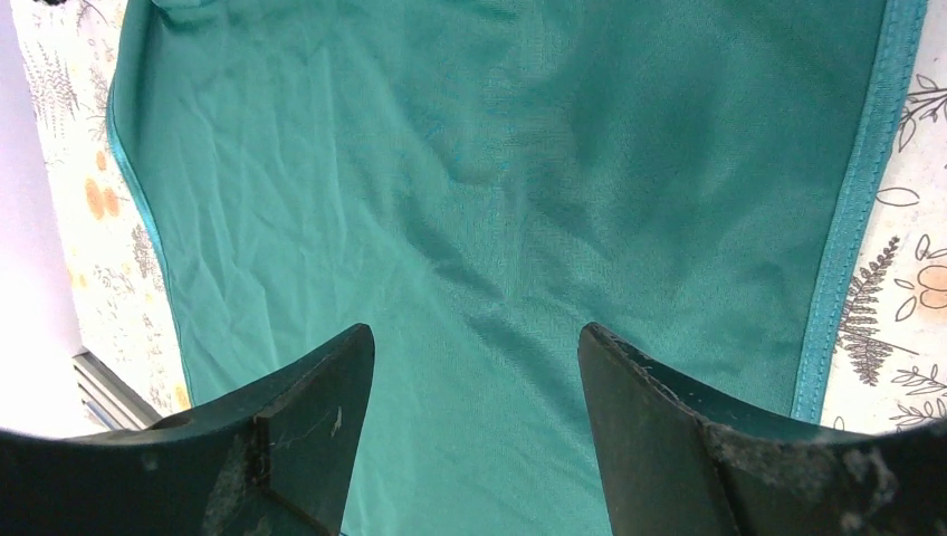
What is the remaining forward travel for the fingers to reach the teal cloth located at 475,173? About 9.6 centimetres
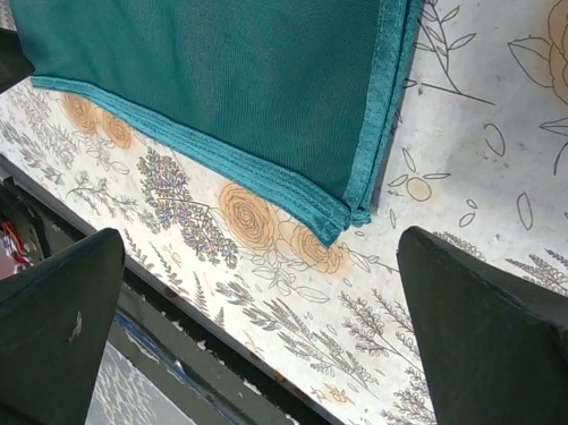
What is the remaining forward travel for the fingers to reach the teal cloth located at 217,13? About 9.2 centimetres
